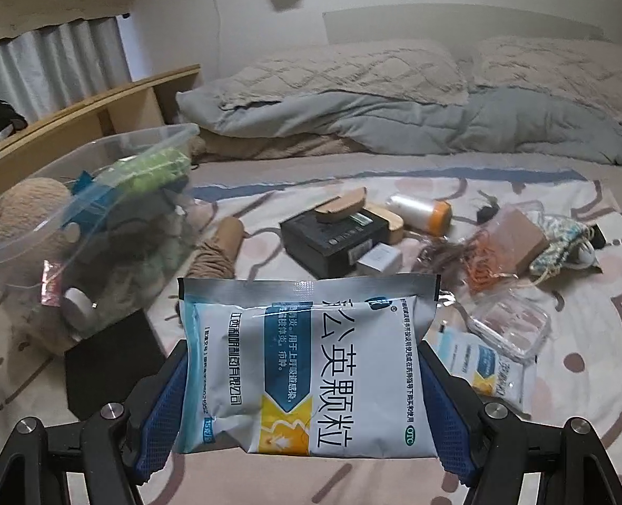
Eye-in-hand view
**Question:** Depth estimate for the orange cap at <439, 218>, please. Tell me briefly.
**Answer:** Close to 38.3 cm.

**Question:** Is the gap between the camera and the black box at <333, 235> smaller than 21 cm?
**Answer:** nope

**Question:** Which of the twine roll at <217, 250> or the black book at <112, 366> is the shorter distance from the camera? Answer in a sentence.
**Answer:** The black book is nearer.

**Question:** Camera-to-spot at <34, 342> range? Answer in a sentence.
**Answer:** The camera is 34.1 cm from the spot at <34, 342>.

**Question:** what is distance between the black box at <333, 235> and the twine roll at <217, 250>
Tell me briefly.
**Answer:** Roughly 14.8 cm.

